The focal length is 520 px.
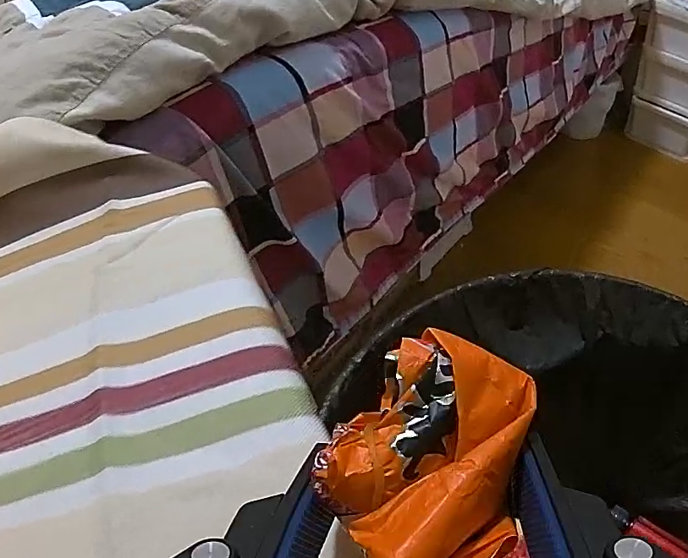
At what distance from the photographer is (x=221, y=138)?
0.424 meters

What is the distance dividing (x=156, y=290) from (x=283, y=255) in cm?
33.2

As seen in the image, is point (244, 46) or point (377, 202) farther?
point (377, 202)

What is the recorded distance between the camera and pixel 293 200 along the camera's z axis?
1.687ft

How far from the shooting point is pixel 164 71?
37.3 cm

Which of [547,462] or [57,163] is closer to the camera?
[547,462]

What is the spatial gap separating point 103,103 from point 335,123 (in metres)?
0.248

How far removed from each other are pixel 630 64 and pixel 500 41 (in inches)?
41.84

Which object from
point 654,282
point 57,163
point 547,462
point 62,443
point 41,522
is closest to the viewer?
point 547,462

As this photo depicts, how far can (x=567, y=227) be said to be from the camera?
1.226 m

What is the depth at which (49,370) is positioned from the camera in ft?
0.572

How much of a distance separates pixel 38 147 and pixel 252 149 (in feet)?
0.740

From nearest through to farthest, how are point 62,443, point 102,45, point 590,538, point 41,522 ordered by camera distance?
point 590,538
point 41,522
point 62,443
point 102,45

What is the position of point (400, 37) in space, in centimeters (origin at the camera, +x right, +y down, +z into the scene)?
(5.9, -28.9, 57.0)

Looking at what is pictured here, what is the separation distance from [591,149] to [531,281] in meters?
1.455

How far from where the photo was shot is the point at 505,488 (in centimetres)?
9.5

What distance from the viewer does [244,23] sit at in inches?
16.13

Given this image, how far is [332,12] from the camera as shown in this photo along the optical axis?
489mm

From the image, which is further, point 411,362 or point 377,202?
point 377,202

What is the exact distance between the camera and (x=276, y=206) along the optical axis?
1.640 feet

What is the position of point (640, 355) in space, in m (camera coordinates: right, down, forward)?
(0.181, 0.045, 0.280)

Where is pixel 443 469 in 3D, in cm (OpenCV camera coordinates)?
(1.9, 3.7, 9.4)

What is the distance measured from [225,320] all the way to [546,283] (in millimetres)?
195
